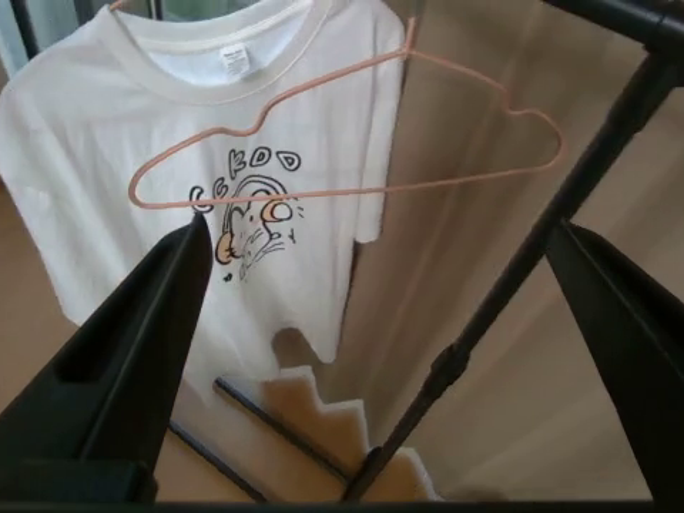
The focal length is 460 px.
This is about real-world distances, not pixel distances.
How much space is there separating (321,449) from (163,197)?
2.991 ft

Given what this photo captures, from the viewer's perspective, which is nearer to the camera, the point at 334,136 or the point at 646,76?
the point at 646,76

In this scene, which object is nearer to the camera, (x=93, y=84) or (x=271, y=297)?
(x=93, y=84)

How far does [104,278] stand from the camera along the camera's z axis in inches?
23.74

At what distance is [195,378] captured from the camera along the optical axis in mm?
863

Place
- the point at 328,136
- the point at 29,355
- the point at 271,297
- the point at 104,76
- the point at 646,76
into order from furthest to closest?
the point at 29,355 > the point at 271,297 > the point at 328,136 > the point at 104,76 > the point at 646,76

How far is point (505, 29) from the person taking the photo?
480 millimetres

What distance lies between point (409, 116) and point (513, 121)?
148 mm

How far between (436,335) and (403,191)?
11.91 inches

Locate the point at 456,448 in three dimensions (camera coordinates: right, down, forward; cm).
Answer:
(27.5, 45.7, 108.7)

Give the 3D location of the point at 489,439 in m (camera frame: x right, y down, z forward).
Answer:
(0.311, 0.384, 0.956)

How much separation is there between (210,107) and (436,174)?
322 millimetres

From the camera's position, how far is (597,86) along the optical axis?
0.447 meters

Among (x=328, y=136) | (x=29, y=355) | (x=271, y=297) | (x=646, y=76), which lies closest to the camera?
(x=646, y=76)

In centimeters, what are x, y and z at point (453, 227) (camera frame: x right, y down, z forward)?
(17.3, -4.4, 70.4)

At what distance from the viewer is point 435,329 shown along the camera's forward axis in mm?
850

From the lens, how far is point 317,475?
1.193 m

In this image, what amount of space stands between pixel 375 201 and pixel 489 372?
0.445 metres

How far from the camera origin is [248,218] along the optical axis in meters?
0.693

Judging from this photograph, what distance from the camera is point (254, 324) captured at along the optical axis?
888mm

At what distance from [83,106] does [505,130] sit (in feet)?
1.496

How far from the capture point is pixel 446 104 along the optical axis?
1.887 ft

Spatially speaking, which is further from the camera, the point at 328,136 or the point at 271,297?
the point at 271,297
